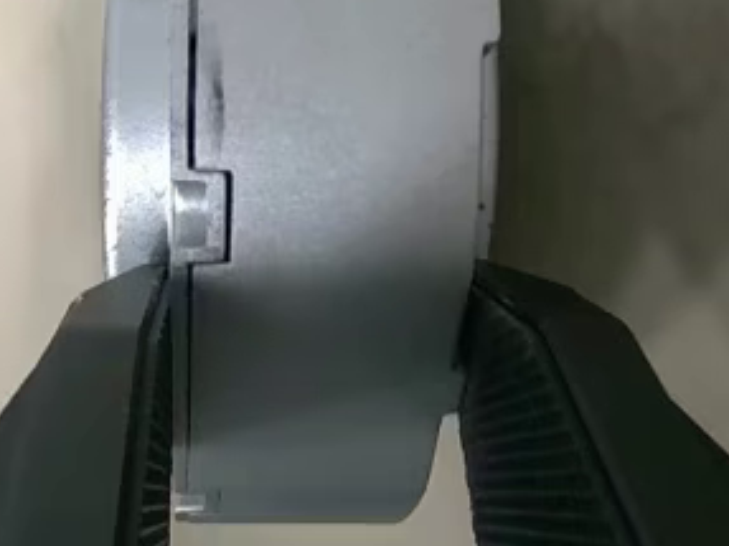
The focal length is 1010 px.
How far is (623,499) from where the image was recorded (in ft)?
0.223

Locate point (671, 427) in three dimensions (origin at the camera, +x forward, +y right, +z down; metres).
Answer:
(0.073, 0.020, 0.010)

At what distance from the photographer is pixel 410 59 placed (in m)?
0.087

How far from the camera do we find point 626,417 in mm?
73

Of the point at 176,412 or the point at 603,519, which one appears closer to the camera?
the point at 603,519

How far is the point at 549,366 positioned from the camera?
0.252 feet

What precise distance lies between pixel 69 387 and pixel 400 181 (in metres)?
0.034

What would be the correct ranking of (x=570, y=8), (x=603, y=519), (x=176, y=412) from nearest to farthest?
1. (x=603, y=519)
2. (x=176, y=412)
3. (x=570, y=8)

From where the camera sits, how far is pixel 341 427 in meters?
0.096

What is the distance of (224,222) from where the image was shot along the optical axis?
3.36 inches

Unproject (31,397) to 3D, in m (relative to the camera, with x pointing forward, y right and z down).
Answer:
(0.070, -0.024, 0.009)

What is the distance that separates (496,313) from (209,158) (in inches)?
1.05

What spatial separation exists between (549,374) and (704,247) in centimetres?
4.8

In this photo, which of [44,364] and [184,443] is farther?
[184,443]

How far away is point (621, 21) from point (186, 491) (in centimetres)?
7.3

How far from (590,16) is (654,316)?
36 mm

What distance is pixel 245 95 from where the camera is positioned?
85 mm

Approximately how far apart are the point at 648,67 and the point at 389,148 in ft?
0.150

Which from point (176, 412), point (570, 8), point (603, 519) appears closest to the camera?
point (603, 519)

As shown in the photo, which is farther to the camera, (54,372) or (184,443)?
(184,443)

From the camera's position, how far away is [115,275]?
0.091 metres

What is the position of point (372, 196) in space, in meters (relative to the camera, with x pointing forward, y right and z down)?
(0.088, 0.001, -0.007)

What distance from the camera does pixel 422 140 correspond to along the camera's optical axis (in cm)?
8.8
